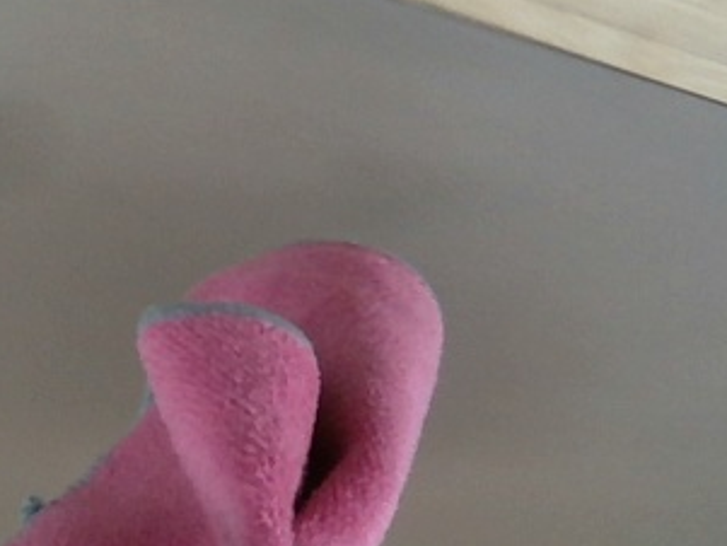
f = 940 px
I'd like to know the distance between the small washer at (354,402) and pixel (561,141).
no small washer in view

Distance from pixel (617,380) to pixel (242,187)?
10.9 inches

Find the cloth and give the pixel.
(276,426)

